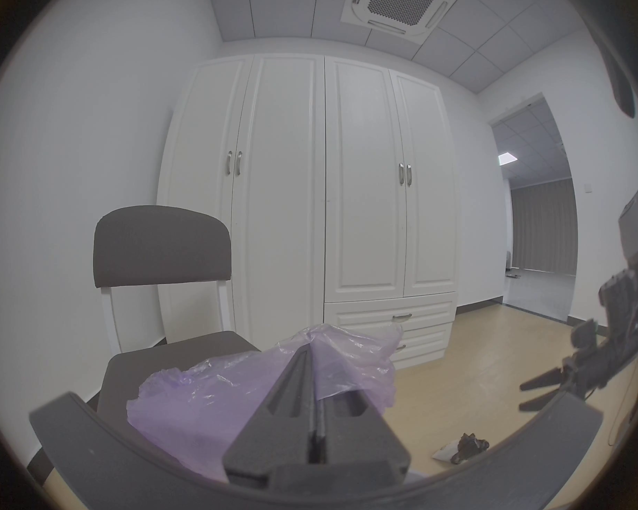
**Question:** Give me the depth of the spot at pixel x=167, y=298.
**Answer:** 0.672 m

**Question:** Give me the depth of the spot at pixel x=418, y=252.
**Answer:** 0.829 m

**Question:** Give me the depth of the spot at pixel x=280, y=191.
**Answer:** 0.720 m

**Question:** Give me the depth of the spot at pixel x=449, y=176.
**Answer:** 0.832 m

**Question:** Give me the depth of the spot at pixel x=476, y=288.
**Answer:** 1.582 m

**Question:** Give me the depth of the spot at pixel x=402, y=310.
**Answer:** 0.827 m

